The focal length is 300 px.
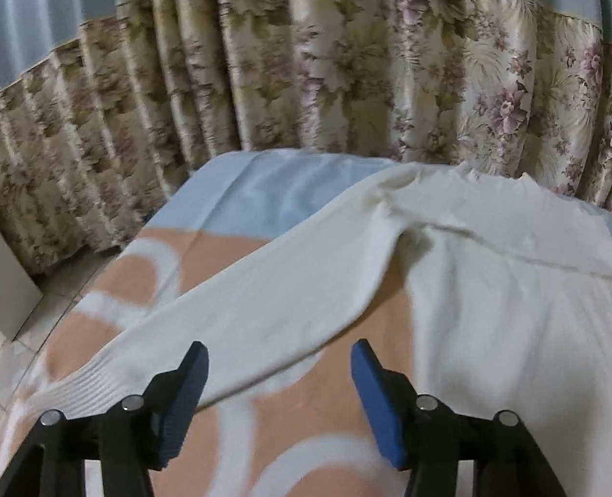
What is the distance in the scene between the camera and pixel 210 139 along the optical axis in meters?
0.660

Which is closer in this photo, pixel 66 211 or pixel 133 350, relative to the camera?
pixel 133 350

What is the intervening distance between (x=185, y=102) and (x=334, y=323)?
623 millimetres

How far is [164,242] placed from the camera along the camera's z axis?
1.005 feet

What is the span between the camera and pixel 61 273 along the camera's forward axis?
1.094m

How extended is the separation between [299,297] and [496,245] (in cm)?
23.7

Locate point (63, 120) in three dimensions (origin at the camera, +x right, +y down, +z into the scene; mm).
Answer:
(-833, -473, 718)

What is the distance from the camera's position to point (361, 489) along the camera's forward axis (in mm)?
130

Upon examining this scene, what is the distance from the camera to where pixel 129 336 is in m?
0.209

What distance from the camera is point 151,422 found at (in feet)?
0.204

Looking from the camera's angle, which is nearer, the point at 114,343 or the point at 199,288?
the point at 114,343

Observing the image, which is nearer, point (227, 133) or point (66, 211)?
point (227, 133)

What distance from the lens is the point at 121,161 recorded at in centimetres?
72.5

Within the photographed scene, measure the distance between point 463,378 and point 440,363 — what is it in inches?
0.85

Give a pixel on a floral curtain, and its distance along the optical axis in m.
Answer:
(326, 69), 0.504 m

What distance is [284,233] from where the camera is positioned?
12.25 inches

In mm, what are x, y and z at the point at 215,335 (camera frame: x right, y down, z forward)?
(-70, 68, 218)

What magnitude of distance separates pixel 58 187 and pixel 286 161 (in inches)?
44.58
